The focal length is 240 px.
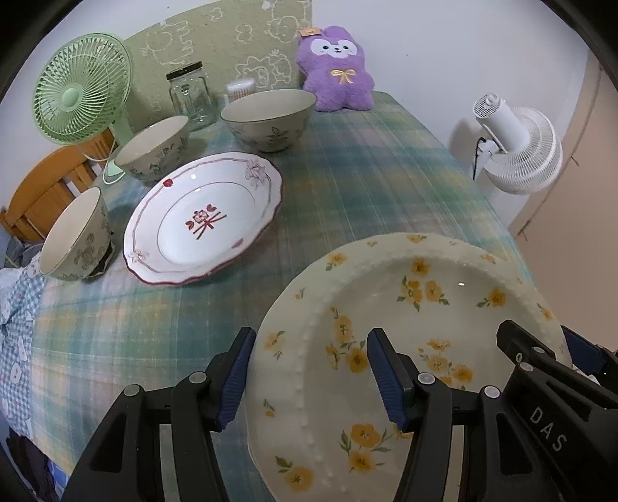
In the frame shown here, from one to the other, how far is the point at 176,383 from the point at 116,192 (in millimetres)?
350

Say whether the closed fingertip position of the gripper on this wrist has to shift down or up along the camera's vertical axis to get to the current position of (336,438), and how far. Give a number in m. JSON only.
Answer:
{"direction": "down", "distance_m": 0.043}

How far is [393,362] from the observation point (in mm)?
84

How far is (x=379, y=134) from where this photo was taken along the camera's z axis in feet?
1.030

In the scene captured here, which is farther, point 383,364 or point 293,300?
point 293,300

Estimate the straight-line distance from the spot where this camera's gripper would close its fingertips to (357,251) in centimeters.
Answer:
5.7

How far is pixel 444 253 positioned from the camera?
145mm

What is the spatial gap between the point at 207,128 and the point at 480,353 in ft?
1.689

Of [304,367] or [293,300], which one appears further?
[293,300]

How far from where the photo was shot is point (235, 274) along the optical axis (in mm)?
198

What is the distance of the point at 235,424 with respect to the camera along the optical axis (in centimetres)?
13.5

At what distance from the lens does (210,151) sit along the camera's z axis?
0.312 meters

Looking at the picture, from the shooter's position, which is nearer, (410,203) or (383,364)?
(383,364)

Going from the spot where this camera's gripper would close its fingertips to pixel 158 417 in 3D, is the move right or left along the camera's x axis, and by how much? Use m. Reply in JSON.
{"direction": "left", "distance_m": 0.053}

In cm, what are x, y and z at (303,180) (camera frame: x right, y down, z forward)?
(-1.0, -10.0, 25.7)

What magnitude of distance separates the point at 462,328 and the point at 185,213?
27.9 centimetres

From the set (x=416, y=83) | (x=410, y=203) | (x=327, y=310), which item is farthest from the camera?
(x=416, y=83)

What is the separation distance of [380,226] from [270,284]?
0.379ft

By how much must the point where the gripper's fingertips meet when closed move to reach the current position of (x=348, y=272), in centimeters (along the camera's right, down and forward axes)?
(2.2, -3.3, 0.6)

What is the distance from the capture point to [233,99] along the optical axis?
13.16 inches

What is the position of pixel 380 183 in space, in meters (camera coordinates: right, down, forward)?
(0.079, -0.098, 0.251)

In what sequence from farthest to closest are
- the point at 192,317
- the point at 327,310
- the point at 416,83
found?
the point at 416,83 > the point at 192,317 > the point at 327,310

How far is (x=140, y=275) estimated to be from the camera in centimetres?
16.2

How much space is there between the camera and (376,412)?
4.24 inches

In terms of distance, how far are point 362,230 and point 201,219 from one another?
0.163 m

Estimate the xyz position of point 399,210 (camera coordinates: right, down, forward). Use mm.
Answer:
(91, -61, 228)

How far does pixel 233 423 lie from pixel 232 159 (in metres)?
0.259
